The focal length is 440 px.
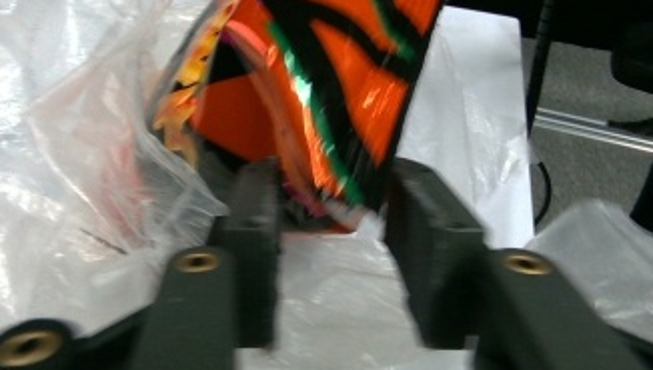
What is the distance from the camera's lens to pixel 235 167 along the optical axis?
124 millimetres

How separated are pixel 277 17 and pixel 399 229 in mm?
60

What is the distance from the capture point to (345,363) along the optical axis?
213 mm

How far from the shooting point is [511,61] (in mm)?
376

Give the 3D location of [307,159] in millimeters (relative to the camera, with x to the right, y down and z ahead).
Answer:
(-4, -6, 93)

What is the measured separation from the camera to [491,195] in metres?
0.284

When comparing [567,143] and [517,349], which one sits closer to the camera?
[517,349]

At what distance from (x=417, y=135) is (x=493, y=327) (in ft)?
0.814

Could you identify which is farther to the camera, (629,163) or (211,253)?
(629,163)

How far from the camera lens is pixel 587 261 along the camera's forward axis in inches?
10.43

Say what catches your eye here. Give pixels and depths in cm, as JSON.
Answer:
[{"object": "foil", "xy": [327, 55], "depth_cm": 10.4}]

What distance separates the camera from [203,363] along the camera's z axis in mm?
50

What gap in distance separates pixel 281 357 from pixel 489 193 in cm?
16.5

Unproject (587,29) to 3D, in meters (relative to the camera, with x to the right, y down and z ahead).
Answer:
(0.761, -0.458, 1.298)

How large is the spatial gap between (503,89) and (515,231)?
0.137 meters

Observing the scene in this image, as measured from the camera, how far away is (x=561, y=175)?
1.254m

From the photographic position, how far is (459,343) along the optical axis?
8.6 cm

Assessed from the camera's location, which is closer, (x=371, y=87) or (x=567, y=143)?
(x=371, y=87)
